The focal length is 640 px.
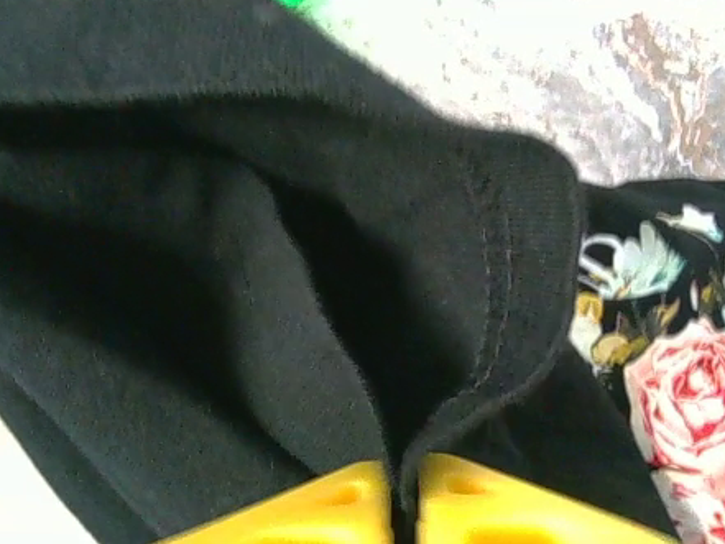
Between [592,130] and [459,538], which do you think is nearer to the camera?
[459,538]

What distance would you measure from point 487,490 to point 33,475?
0.441m

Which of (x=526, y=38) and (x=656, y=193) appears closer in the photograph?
(x=656, y=193)

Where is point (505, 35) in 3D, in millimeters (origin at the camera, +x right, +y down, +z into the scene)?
(105, -174, 460)

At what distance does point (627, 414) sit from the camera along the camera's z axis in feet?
0.794

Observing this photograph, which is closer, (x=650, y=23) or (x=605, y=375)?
(x=605, y=375)

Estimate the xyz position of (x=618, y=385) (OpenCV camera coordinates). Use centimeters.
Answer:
(9.8, 4.3, 24.2)

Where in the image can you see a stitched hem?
(502, 278)

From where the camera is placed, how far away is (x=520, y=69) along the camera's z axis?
437 mm

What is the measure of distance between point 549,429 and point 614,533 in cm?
17.4

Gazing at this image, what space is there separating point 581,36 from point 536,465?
31.6 centimetres

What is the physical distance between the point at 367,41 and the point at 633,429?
1.289 ft

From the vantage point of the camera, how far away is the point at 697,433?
0.232 m

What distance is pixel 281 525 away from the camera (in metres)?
0.073

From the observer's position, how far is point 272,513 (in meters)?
0.075

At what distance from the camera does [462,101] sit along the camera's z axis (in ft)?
1.458

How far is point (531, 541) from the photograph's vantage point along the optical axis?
0.234 feet

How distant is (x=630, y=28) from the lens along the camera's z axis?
413mm
